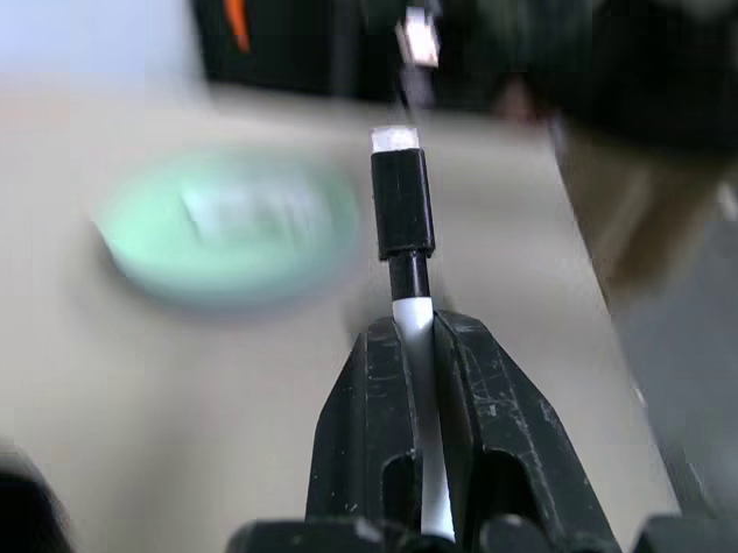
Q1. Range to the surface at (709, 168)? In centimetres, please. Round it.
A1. 87 centimetres or so.

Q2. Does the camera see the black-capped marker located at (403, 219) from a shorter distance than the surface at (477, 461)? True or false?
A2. False.

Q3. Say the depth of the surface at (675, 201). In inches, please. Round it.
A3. Roughly 35 inches from the viewpoint.

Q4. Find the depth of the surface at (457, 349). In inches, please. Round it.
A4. Maybe 3 inches.

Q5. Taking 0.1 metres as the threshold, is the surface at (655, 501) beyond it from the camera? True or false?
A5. True.

